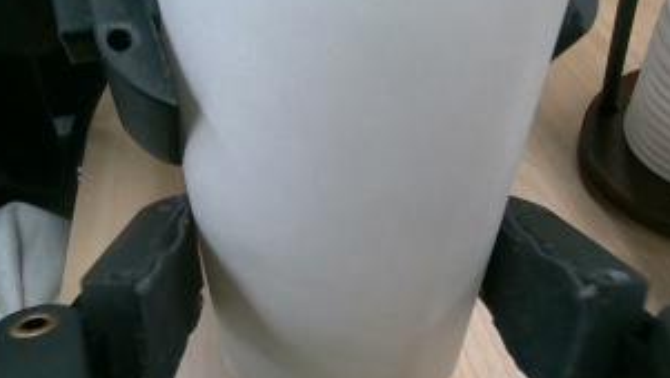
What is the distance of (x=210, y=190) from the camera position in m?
0.072

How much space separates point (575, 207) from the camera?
0.223 meters

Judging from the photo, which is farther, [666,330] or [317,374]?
[317,374]

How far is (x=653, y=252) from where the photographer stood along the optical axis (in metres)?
0.202

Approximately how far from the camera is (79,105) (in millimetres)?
342

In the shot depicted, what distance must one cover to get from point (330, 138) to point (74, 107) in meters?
0.343

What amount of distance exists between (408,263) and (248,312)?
0.030 meters

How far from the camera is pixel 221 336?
9.7 centimetres

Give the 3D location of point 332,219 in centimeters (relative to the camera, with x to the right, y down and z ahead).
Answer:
(0.0, 0.4, 6.6)

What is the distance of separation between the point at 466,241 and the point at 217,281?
0.043 meters

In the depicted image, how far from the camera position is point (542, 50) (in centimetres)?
6.3

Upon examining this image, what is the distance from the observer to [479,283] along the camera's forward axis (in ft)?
0.291

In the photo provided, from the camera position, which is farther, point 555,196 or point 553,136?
point 553,136

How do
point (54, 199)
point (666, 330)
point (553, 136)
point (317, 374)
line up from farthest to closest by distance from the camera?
point (54, 199), point (553, 136), point (317, 374), point (666, 330)

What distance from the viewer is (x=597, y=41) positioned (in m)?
0.289

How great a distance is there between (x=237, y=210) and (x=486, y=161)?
35 millimetres

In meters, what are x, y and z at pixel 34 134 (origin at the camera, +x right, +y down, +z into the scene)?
(-0.204, -0.037, 0.315)

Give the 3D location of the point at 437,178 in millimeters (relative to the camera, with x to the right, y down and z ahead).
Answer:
(13, -1, 65)

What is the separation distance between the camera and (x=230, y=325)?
0.089 meters

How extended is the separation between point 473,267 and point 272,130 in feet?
0.140

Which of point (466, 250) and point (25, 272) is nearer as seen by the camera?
point (466, 250)

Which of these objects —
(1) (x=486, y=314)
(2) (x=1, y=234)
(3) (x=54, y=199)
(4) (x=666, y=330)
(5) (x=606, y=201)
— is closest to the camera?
(4) (x=666, y=330)
